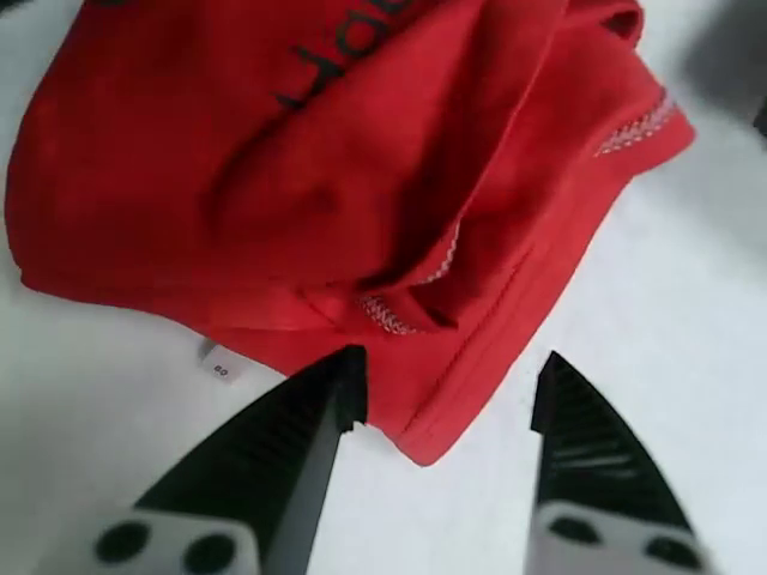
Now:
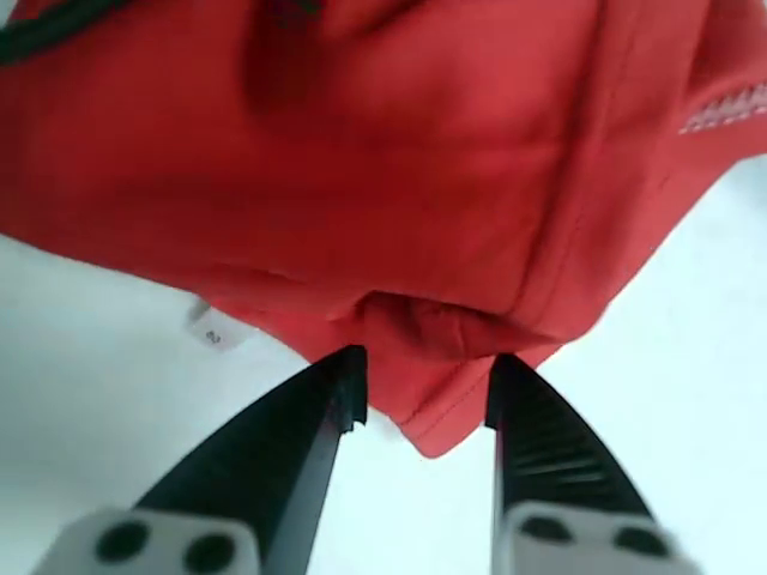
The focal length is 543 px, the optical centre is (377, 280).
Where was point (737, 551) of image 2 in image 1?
[721, 533]
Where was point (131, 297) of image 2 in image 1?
[145, 341]
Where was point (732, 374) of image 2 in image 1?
[682, 362]
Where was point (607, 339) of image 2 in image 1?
[564, 340]
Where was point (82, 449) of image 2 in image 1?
[104, 488]
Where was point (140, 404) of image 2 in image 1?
[156, 439]
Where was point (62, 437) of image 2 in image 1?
[86, 477]
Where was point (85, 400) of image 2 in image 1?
[106, 440]
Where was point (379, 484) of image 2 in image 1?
[378, 496]
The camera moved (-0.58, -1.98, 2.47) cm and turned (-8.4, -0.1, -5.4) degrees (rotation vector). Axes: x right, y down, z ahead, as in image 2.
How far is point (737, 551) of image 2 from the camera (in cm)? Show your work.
Same point in image 1: (721, 533)
Lens distortion: small
With the camera's turn undone = (721, 533) rotated by (8.4, 0.1, 5.4) degrees = (682, 471)
Shift in y = 471 − 551 = -80 px
Pixels from centre = 471 − 280 = 191 px
Depth = (focal length × move down − pixels from centre × move ahead) ÷ shift = (543 × (-1.98) − 191 × 2.47) ÷ (-80) = (-1075.14 − 471.77) ÷ (-80) = -1546.91 ÷ (-80) = 19.3 cm
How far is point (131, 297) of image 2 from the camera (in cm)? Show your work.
Same point in image 1: (145, 341)
Lens distortion: small
With the camera's turn undone = (145, 341) rotated by (8.4, 0.1, 5.4) degrees = (146, 239)
Shift in y = 239 − 297 = -58 px
Pixels from centre = 239 − 280 = -41 px
Depth = (focal length × move down − pixels from centre × move ahead) ÷ shift = (543 × (-1.98) − (-41) × 2.47) ÷ (-58) = (-1075.14 − (-101.27)) ÷ (-58) = -973.87 ÷ (-58) = 16.8 cm
